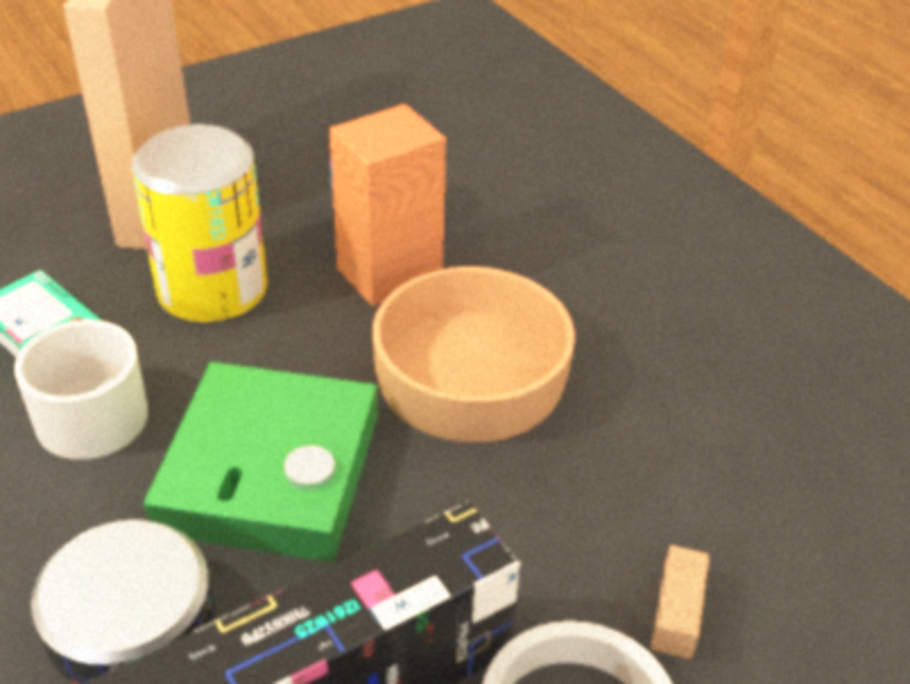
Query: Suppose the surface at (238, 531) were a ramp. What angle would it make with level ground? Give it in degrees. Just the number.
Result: 90
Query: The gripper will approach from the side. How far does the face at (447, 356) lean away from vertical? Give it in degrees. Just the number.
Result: 90
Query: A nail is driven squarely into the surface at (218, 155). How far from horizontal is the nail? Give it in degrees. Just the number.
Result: 90
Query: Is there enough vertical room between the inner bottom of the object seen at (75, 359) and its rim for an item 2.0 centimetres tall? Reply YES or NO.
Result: YES.
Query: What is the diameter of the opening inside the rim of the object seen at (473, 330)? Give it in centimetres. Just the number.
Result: 11.5
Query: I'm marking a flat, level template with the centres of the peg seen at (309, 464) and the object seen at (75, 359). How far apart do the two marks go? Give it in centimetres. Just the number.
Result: 15.3
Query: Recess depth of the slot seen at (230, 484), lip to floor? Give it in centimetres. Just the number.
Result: 1.7
